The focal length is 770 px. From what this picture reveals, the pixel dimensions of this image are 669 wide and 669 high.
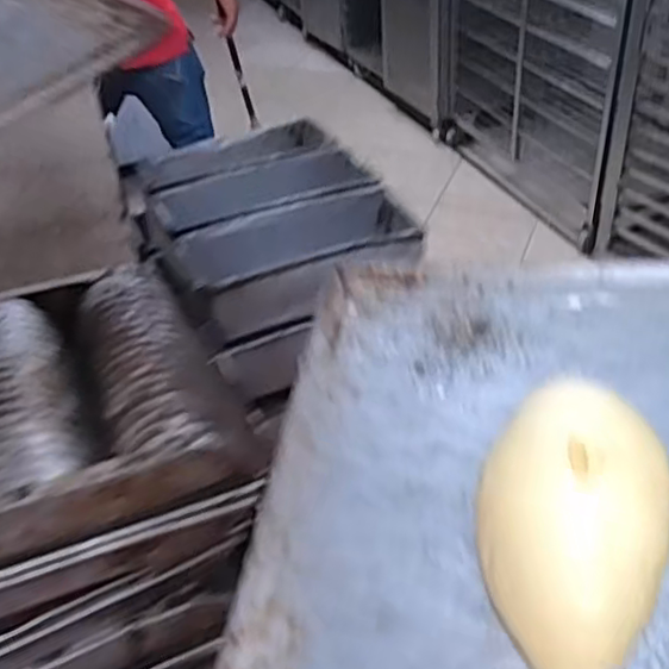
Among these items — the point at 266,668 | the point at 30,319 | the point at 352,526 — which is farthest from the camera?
the point at 30,319

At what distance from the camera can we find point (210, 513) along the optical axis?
0.55 metres

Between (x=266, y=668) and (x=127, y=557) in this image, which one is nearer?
(x=266, y=668)

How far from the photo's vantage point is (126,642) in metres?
0.64

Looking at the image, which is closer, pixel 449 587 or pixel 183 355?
pixel 449 587

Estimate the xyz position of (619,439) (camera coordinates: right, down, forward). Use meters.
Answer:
(0.112, 0.041, 0.299)

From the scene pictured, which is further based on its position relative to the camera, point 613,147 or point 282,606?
point 613,147

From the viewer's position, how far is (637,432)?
304mm

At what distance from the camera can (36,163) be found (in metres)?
1.05

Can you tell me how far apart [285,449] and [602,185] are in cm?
247.0

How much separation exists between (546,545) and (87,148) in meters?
0.95

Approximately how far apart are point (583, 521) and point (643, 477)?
0.099 ft

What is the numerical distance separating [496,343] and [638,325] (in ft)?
0.25

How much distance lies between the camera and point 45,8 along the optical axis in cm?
35.1

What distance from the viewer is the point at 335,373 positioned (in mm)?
424

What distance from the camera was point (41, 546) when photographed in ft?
1.68

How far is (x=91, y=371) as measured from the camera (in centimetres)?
61.4

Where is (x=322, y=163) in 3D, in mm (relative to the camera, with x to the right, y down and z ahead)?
(-15, -208, 929)

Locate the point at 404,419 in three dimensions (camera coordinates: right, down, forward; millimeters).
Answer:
(37, 45, 401)

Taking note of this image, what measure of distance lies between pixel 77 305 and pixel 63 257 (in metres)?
0.52

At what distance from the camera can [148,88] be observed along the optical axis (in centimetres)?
237.9

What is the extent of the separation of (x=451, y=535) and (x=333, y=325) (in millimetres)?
142

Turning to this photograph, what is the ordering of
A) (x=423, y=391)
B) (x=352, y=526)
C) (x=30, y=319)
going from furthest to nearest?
(x=30, y=319) → (x=423, y=391) → (x=352, y=526)
